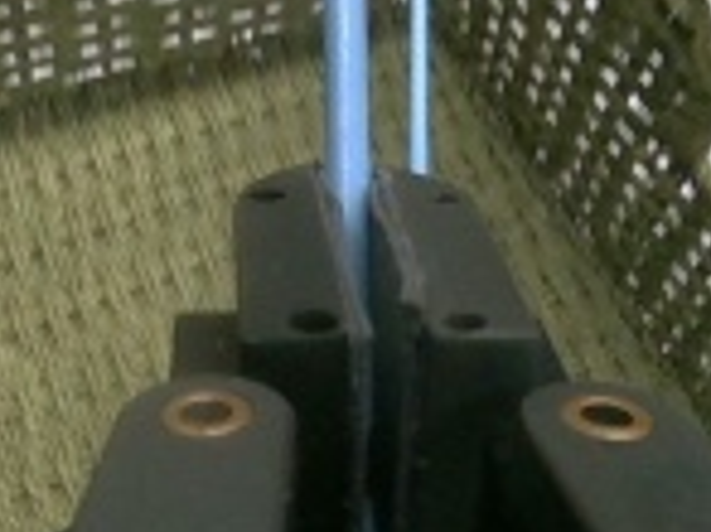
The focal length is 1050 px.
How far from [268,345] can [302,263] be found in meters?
0.014

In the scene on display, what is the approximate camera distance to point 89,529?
66mm

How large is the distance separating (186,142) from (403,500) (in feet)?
0.883

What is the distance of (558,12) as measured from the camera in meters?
0.326

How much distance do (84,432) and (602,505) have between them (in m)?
0.231

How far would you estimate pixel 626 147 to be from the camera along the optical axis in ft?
1.023

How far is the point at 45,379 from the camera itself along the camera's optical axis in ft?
0.950

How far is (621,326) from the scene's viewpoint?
0.322 m

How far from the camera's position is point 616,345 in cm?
31.8

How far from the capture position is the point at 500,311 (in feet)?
0.298

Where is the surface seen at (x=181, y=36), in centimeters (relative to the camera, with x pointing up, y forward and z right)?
(7.7, 36.2, -6.0)

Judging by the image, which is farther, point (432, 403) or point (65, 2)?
point (65, 2)

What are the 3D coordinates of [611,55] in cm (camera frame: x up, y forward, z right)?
(5.9, 30.8, 7.2)

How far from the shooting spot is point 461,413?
88mm

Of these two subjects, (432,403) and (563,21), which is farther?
(563,21)

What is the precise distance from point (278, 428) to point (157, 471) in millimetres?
10

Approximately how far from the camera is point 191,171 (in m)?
0.339

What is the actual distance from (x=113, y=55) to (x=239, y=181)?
6.3 cm

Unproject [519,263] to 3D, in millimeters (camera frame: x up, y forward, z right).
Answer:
(0, 331, 50)
